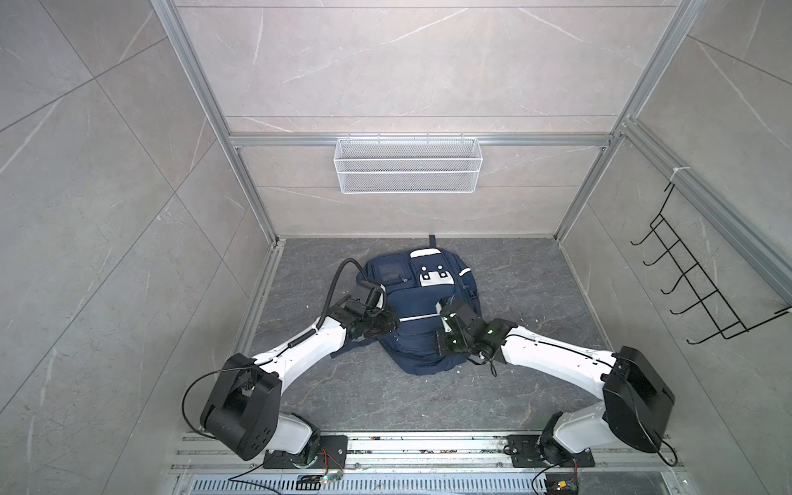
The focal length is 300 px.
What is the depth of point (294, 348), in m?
0.507
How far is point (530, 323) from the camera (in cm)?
98.8
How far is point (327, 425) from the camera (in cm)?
79.4
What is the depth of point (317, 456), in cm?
73.3
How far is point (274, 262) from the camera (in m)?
1.183
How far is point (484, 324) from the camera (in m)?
0.669
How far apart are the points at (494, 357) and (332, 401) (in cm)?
47.8
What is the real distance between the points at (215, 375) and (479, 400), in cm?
77.8
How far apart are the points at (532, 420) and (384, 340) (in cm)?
45.2
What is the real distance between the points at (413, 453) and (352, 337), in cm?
37.4
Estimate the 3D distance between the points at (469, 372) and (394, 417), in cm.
24.7
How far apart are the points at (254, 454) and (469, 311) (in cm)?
46.1
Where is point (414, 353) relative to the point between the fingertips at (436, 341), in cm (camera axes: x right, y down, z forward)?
-6.2, 3.3, -0.3
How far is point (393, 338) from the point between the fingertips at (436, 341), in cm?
12.2
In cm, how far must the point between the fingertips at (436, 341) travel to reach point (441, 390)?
13.8
